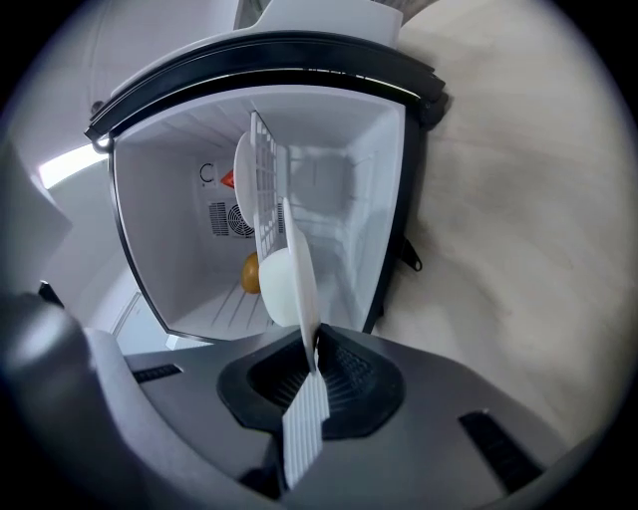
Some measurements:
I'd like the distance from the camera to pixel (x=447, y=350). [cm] 12.5
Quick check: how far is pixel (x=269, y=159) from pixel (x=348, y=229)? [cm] 20.9
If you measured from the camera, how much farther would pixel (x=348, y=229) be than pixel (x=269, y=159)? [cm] 8.4
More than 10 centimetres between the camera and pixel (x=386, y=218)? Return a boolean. True
